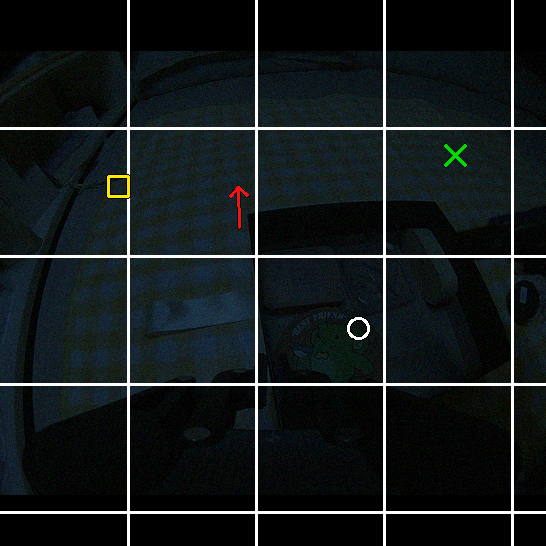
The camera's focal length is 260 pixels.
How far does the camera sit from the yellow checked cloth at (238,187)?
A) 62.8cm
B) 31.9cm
B)
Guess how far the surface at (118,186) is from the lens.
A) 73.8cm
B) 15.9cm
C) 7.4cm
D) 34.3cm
D)
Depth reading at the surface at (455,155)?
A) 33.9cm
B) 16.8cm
A)
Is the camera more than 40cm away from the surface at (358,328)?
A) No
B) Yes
A)
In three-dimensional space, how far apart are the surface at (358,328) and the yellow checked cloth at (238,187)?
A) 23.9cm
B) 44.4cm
A)
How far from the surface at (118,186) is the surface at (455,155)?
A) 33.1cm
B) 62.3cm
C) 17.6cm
B)
